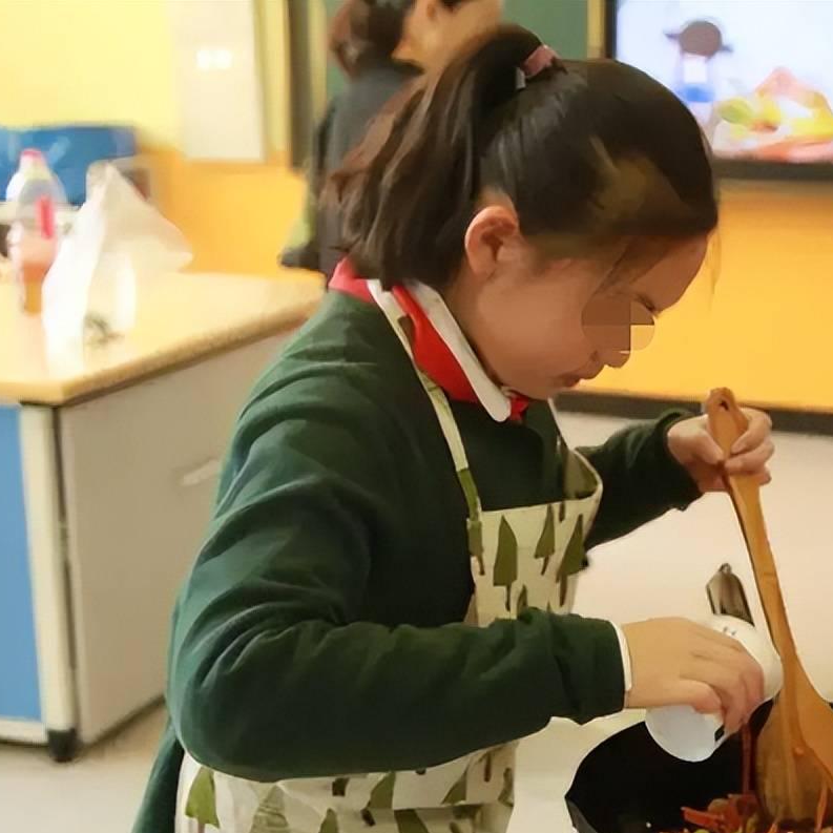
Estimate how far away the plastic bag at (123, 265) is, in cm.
249.8
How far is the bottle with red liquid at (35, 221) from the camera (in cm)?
269.3
